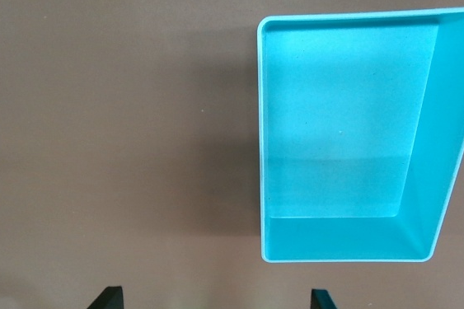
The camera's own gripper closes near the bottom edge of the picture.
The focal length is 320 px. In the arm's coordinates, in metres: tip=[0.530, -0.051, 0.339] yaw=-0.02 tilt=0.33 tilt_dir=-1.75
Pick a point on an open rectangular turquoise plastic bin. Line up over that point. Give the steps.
Open rectangular turquoise plastic bin: at (461, 130)
Where the gripper would land: (243, 121)
Offset right in the picture ≈ 0.258 m
Offset up in the picture ≈ 0.016 m (measured in the arm's xy plane; from this camera angle, the point appears below the landing spot)
Picture right, in the arm's axes = (cos(yaw), sin(yaw)) = (cos(-0.02), sin(-0.02)) = (1.000, -0.020)
Picture up, in the arm's axes = (-sin(yaw), cos(yaw)) = (0.020, 1.000)
Move = offset right · picture right + offset up · picture up = 0.258 · (1.000, -0.020) + 0.016 · (0.020, 1.000) = (0.258, 0.011) m
Goal = tip + move = (0.530, -0.051) + (0.258, 0.011) = (0.788, -0.040) m
Length of the move = √(0.258² + 0.011²) = 0.258 m
Lined up before the move (within 0.02 m)? 0.258 ≥ 0.02, so no
